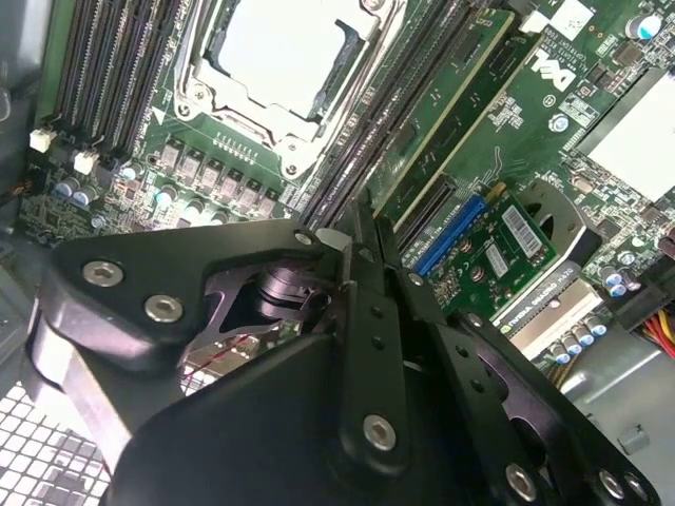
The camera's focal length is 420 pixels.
<question>Along the viewing direction, how far away is the processor socket seen at x=278, y=52? Answer in inches.</question>
<answer>6.7 in</answer>
<question>Between the processor socket seen at x=278, y=52 and the surface at x=329, y=99, how far is it? Answer in inches.</question>
<answer>1.1 in</answer>
<question>What distance is the surface at x=280, y=191 from the camera at? Answer in inches.</question>
<answer>8.3 in</answer>
<question>Tell me the distance between the surface at x=280, y=191 and the surface at x=352, y=305. Answer in inches.</question>
<answer>5.1 in</answer>
<question>The surface at x=352, y=305 — depth? Answer in inches.</question>
<answer>3.7 in</answer>
<question>what is distance of the surface at x=301, y=173 to the camera
Answer in inches.</question>
<answer>8.0 in</answer>
